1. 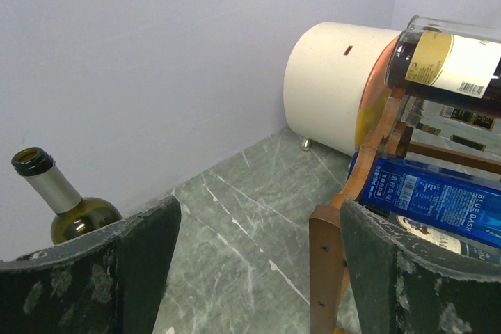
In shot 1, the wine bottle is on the right.
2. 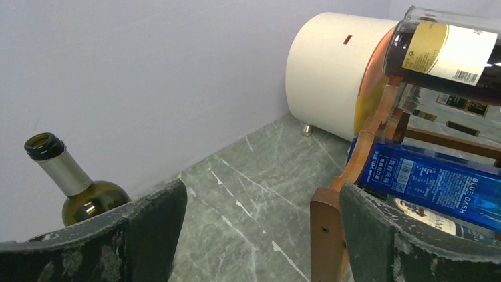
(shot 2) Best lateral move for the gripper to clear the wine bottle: left.
